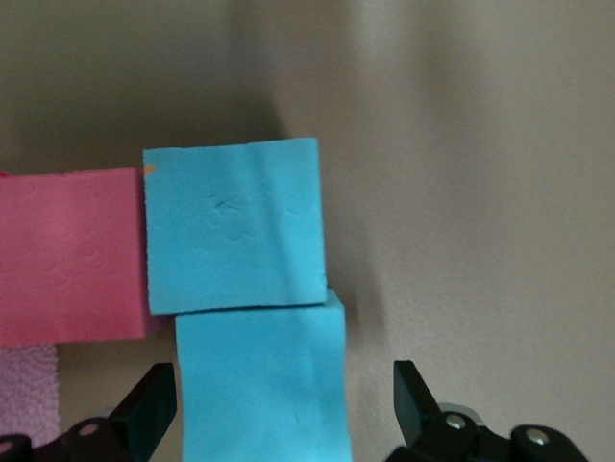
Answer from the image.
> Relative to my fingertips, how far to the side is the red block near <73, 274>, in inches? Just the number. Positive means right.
-2.7
